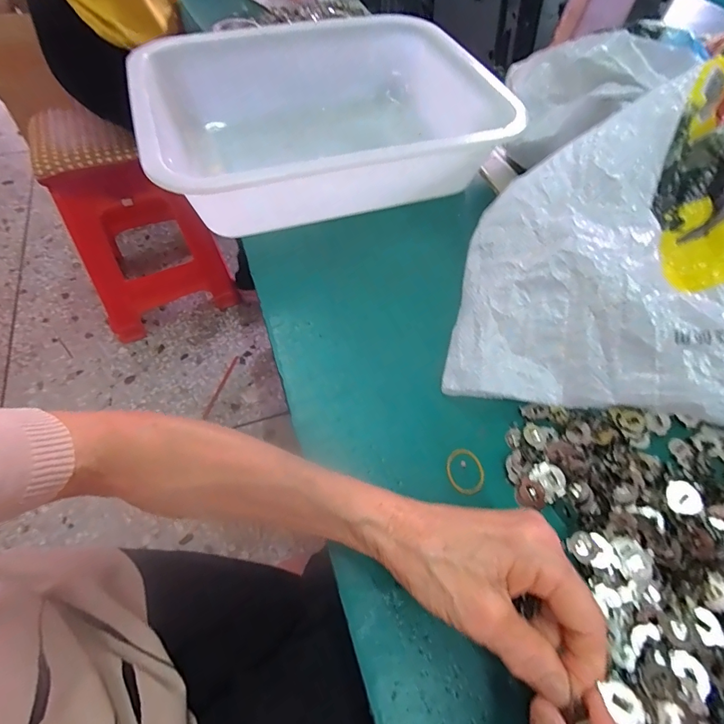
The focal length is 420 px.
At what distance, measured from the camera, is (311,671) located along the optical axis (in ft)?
1.278

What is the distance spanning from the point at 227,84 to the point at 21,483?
499 mm

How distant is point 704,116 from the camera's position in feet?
1.101

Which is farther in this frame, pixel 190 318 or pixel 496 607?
pixel 190 318

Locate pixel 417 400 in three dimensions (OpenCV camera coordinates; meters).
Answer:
(0.046, 0.031, 0.360)

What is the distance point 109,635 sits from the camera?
0.323 metres

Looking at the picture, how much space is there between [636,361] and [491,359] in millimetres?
91

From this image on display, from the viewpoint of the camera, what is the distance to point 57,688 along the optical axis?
269 millimetres

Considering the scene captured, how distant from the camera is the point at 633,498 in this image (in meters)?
0.294

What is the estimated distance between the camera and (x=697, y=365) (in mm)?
258

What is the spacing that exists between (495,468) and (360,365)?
0.136 meters

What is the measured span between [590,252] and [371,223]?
23.3 centimetres

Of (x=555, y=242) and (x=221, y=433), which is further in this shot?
(x=555, y=242)

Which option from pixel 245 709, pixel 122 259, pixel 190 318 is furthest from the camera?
pixel 122 259

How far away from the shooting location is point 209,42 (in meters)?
0.475

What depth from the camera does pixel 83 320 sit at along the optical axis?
1.315 m

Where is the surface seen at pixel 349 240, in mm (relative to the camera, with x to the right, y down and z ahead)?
(-15, -133, 448)

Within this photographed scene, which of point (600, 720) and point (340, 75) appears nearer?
point (600, 720)

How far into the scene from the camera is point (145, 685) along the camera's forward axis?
1.045 feet

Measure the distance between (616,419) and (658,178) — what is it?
191mm

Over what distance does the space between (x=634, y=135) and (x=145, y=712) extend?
562mm

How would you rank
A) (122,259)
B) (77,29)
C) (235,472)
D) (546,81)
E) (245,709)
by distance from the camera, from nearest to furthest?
1. (235,472)
2. (245,709)
3. (546,81)
4. (77,29)
5. (122,259)

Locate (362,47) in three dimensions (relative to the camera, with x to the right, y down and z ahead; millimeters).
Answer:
(0, -422, 537)
